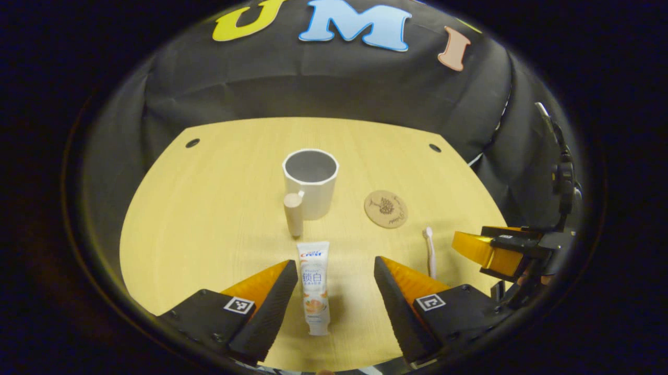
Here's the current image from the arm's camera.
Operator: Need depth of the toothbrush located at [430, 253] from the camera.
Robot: 26.5 centimetres
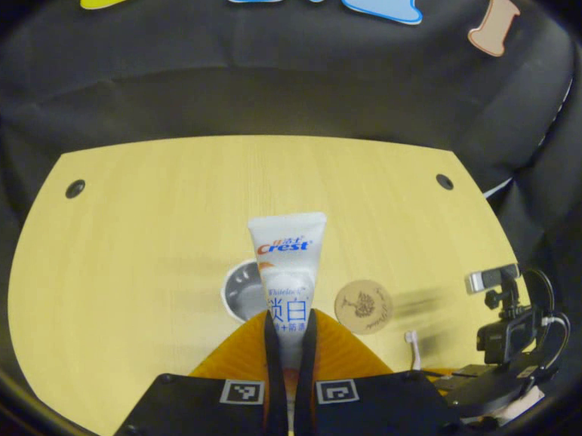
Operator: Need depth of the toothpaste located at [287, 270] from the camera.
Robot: 11.8 centimetres
